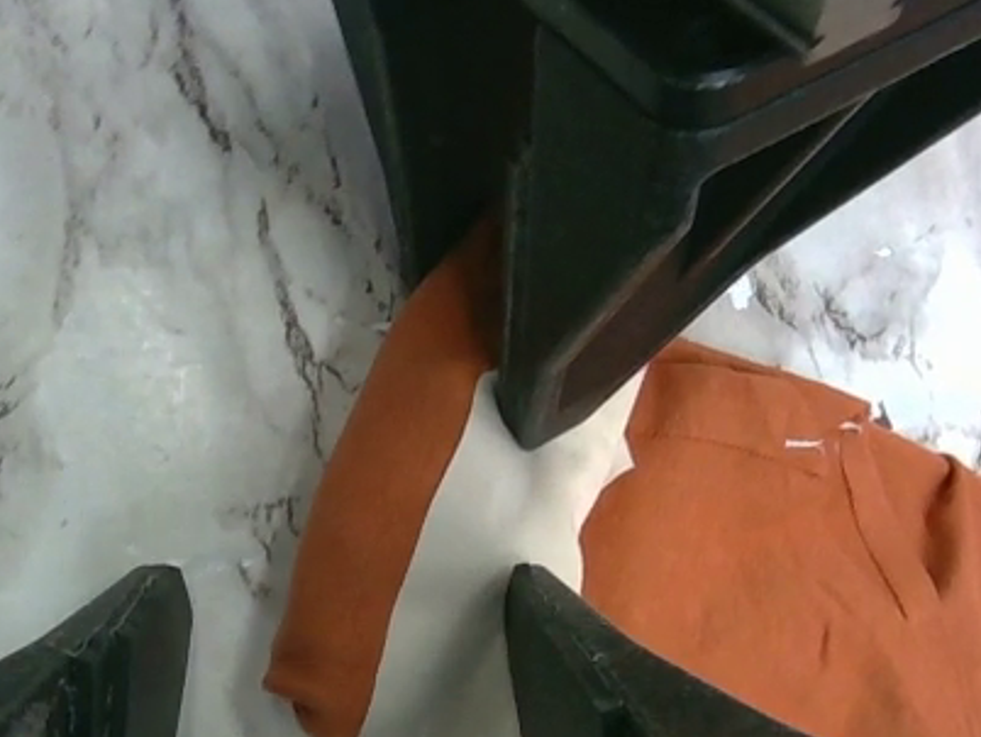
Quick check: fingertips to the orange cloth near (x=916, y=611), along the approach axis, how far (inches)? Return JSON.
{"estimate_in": 0.9}

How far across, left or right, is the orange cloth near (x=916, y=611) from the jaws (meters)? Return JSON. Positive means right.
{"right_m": 0.116}

